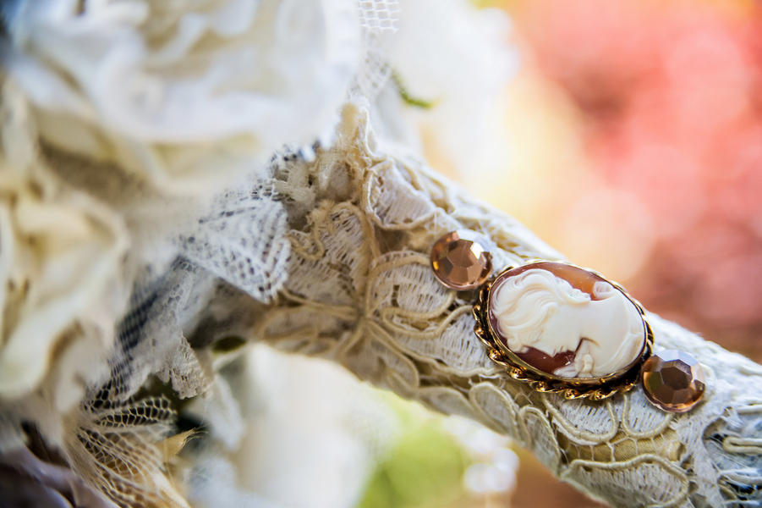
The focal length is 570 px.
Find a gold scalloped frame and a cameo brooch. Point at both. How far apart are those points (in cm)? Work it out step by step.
Gold scalloped frame: at (548, 379), depth: about 8.9 cm
Cameo brooch: at (566, 327), depth: about 8.6 cm
Offset in the image plane: about 0.9 cm
Depth offset = 8.9 - 8.6 = 0.3 cm
Distance = sqrt(offset in the image plane^2 + depth offset^2) = sqrt(0.9^2 + 0.3^2) = 0.9 cm
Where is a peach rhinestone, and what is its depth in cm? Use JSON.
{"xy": [461, 260], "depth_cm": 9.1}
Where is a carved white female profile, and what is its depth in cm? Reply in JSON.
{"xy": [567, 323], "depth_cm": 8.6}
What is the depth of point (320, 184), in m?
0.090
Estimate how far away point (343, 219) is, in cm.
9.4
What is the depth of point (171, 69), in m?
0.065
